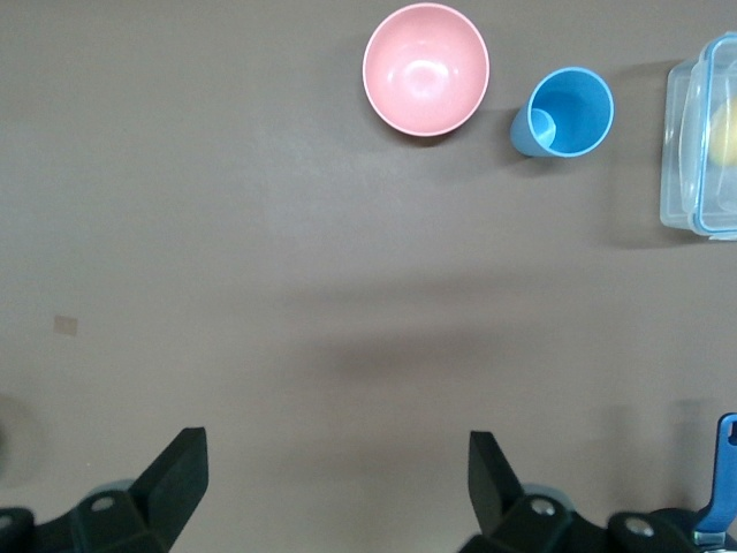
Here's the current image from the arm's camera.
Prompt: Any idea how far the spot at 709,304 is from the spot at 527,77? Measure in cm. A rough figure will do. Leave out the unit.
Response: 37

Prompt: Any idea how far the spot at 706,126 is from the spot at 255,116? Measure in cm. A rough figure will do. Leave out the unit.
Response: 50

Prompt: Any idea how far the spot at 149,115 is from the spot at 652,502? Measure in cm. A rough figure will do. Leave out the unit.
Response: 82

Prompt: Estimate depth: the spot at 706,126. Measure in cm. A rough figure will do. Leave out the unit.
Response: 46

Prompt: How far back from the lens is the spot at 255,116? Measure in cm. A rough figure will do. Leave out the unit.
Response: 53

